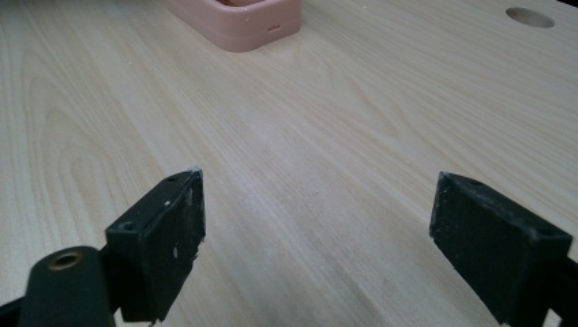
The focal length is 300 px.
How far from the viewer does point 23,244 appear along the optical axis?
135mm

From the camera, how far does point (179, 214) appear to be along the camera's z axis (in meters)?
0.077

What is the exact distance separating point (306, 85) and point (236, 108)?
5.5cm

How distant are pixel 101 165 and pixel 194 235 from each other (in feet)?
0.359

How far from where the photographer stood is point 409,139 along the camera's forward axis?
18.5cm

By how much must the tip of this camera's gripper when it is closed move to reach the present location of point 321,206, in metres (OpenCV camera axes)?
(0.008, 0.016, 0.041)

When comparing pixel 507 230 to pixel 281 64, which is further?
pixel 281 64

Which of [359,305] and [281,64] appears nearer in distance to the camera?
[359,305]

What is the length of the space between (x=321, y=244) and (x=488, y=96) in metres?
0.176

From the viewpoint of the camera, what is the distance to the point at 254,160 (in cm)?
17.1

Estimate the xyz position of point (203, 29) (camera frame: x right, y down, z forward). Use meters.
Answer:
(-0.071, -0.112, 0.246)

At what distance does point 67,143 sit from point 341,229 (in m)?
0.164

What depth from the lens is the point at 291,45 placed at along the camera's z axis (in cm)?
24.8

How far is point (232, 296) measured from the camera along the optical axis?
0.125m

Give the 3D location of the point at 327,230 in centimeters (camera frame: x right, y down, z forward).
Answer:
(1.9, 3.3, 14.5)

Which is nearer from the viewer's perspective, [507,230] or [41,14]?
[507,230]

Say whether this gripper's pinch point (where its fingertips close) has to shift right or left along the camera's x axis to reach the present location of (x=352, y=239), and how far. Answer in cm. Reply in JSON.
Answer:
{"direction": "right", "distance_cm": 2.2}

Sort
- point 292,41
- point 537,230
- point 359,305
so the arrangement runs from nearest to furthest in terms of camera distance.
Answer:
point 537,230 < point 359,305 < point 292,41

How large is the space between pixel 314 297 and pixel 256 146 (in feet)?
0.295

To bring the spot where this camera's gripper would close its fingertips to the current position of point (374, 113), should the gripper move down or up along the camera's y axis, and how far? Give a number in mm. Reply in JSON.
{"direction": "up", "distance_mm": 40}

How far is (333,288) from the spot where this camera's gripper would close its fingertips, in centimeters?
5.2

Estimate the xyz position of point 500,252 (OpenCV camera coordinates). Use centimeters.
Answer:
(5.0, 2.1, 6.9)

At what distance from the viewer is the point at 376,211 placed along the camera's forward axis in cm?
15.3

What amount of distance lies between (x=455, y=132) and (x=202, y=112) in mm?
165

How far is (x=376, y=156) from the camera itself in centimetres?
17.6

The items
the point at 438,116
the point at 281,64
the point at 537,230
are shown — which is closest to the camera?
the point at 537,230

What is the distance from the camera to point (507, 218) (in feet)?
0.222
